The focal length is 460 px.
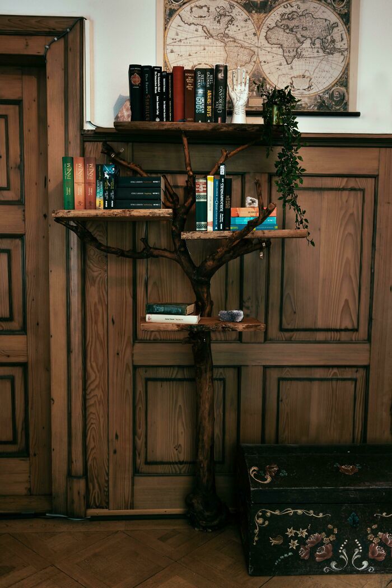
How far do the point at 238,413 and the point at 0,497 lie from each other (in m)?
1.31

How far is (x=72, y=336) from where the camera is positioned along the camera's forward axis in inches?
86.7

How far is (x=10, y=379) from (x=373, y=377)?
186cm

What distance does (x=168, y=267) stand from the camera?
222 cm

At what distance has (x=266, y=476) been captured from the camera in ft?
6.36

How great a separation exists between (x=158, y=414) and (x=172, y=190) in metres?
1.10

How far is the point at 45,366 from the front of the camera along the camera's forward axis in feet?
7.74

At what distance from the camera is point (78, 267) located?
85.4 inches

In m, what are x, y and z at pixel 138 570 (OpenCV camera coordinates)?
(-0.24, 1.17, 1.92)

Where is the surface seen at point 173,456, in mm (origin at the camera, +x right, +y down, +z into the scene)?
(-112, 820, 2303)

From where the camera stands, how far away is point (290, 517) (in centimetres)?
187

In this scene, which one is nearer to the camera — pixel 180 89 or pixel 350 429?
pixel 180 89

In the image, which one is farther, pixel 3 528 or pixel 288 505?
pixel 3 528

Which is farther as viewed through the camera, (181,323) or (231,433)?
(231,433)

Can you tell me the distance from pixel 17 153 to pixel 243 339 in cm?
145

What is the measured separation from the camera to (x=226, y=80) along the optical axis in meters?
1.94

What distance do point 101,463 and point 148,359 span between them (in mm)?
583

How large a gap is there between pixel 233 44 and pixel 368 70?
65 centimetres

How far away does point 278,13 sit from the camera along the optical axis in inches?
84.2

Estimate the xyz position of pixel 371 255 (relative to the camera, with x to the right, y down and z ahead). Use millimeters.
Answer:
(868, -192, 2252)

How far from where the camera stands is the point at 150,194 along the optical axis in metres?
1.90
